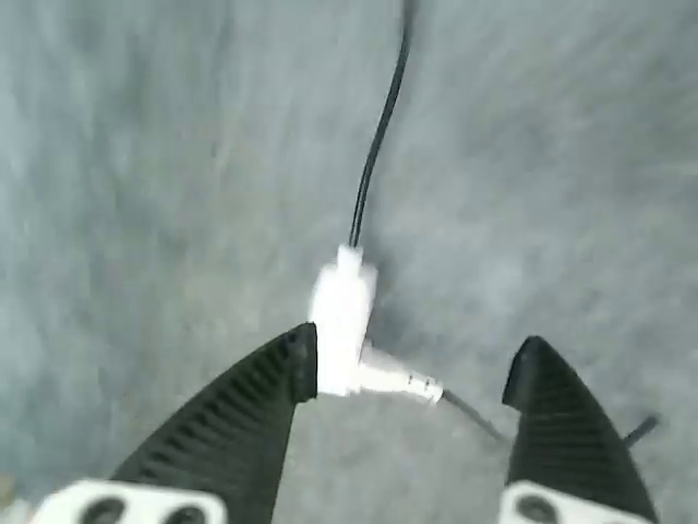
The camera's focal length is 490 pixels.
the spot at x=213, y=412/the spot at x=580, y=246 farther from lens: The spot at x=580, y=246
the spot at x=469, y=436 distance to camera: 247 mm
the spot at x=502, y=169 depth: 208 mm
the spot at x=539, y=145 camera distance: 204 mm
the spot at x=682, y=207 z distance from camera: 210 mm
